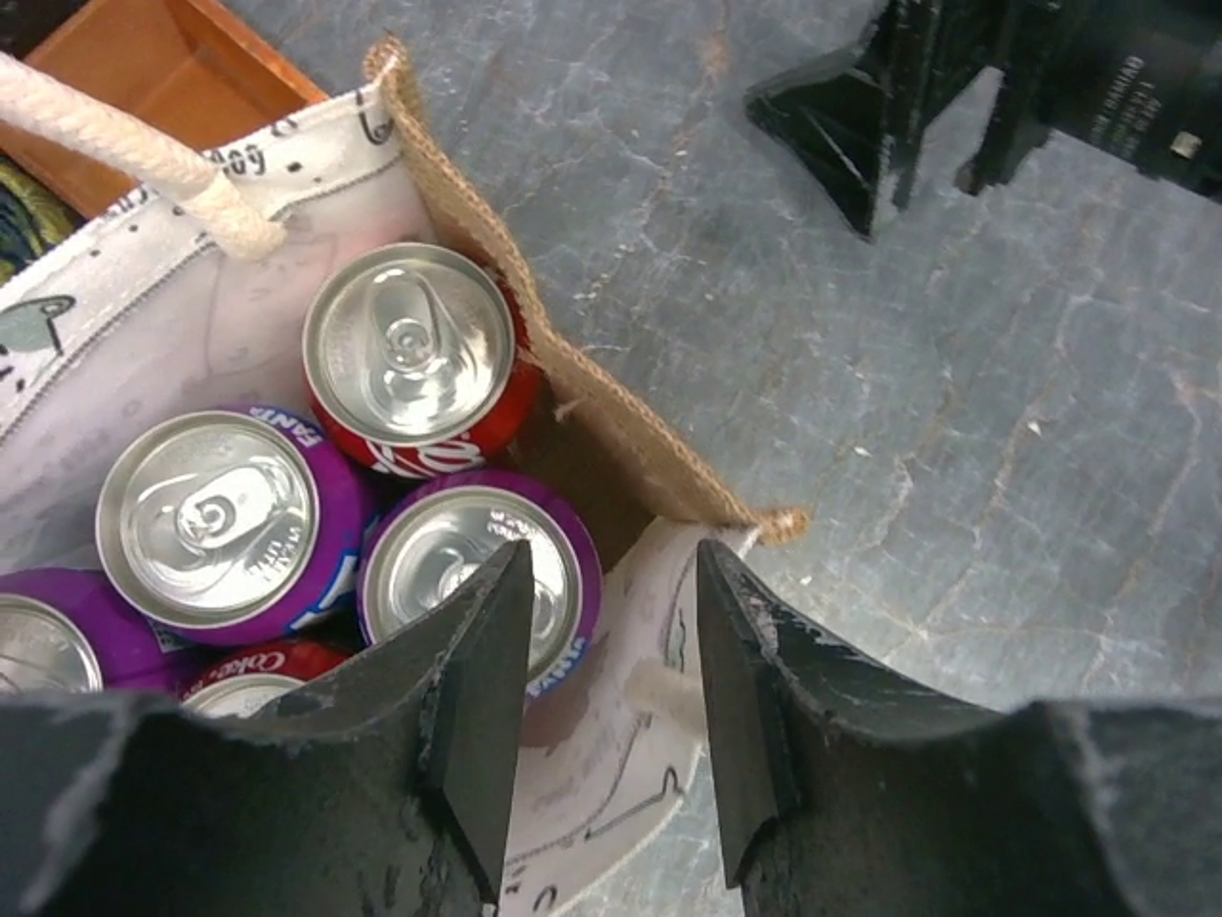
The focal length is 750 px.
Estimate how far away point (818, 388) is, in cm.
31.8
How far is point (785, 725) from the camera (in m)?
0.071
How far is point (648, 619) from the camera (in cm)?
19.1
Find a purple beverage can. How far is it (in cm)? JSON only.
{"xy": [73, 639], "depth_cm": 17.7}
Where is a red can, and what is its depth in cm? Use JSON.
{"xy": [422, 381], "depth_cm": 19.1}
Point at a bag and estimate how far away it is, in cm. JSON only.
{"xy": [167, 310], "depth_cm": 18.1}
